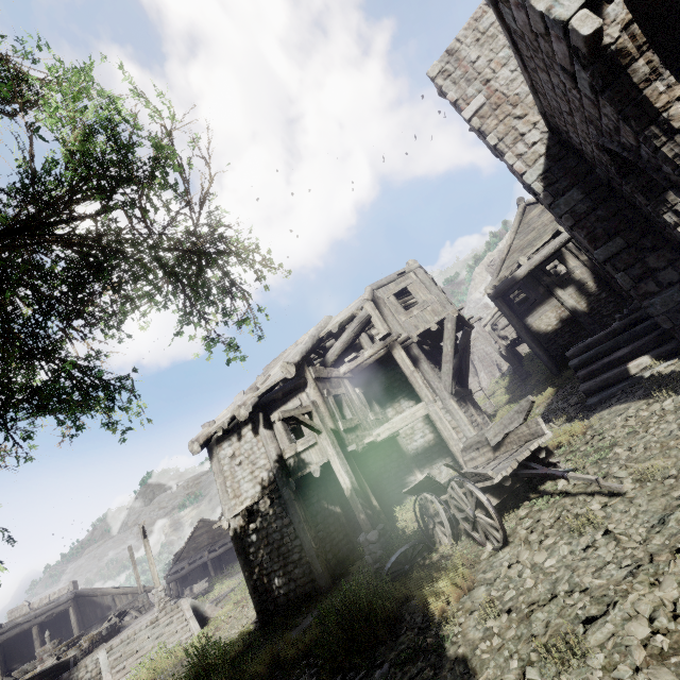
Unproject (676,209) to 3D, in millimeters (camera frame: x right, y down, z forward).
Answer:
(6216, -2406, 6285)

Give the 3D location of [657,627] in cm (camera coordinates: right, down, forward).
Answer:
(246, 223, 264)

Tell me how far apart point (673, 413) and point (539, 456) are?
7.37 feet

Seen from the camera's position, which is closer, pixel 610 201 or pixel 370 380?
pixel 610 201

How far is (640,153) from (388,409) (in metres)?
11.3

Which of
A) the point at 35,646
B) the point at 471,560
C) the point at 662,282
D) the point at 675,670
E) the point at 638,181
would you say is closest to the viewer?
the point at 675,670

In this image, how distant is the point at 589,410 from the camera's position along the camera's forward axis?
8.85 meters

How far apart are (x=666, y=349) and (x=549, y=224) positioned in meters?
13.4

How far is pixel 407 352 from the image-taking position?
569 inches

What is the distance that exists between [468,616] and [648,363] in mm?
8005

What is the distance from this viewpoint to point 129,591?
31703 millimetres

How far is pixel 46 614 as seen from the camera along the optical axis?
27.2 m

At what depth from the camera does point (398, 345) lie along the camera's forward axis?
1248 cm

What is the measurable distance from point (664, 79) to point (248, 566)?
47.1ft

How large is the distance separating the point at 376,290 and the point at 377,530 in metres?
9.96

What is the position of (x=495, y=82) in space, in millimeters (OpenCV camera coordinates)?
(4553, -7537, 9945)

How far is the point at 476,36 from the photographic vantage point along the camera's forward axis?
10.2 meters

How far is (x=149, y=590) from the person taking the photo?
1276 inches

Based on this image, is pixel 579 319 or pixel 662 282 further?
pixel 579 319

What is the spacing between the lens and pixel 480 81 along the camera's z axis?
1021cm

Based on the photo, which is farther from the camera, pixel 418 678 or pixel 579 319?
pixel 579 319

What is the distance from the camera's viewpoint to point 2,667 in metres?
24.9

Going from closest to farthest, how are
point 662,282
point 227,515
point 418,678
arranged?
point 418,678
point 662,282
point 227,515
